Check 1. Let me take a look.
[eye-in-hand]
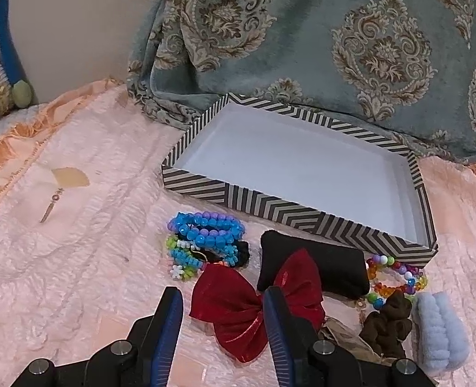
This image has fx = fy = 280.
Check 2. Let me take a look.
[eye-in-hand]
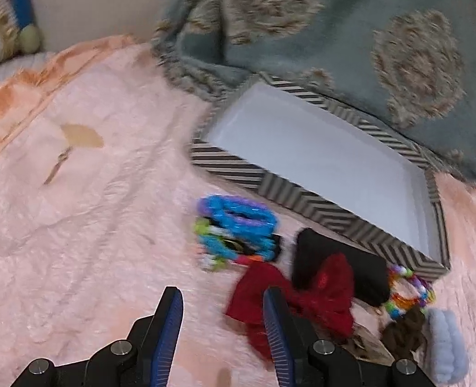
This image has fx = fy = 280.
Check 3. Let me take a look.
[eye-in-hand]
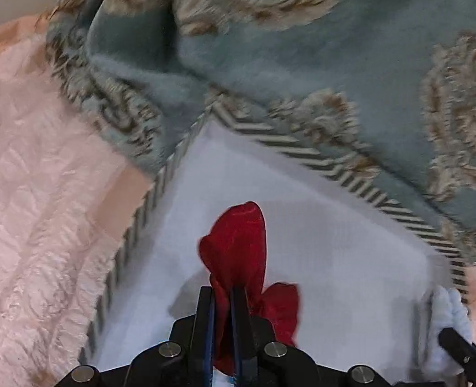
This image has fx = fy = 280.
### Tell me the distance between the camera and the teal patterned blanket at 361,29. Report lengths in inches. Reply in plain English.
I'd say 8.2 inches.

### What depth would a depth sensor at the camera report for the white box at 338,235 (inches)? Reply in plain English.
I'd estimate 9.0 inches.

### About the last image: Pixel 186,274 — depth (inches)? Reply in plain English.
Roughly 6.4 inches.

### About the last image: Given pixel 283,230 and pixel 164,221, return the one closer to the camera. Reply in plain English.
Pixel 164,221 is in front.

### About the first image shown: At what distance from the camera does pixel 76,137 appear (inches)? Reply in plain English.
Maybe 15.2 inches.

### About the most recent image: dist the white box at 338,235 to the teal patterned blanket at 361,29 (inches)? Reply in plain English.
Around 7.5 inches, point to point.

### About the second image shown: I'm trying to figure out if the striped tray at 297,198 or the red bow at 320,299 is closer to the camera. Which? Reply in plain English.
Going with the red bow.

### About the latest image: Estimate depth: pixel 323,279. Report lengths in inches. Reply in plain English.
That's 7.8 inches.

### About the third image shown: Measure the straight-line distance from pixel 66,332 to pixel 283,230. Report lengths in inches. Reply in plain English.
It's about 6.4 inches.

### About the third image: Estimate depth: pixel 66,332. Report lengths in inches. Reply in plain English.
I'd estimate 4.6 inches.

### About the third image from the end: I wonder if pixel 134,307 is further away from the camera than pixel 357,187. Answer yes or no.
No

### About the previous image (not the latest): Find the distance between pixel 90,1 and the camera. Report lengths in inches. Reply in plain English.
It's roughly 17.4 inches from the lens.

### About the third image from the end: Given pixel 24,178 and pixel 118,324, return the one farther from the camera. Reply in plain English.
My answer is pixel 24,178.

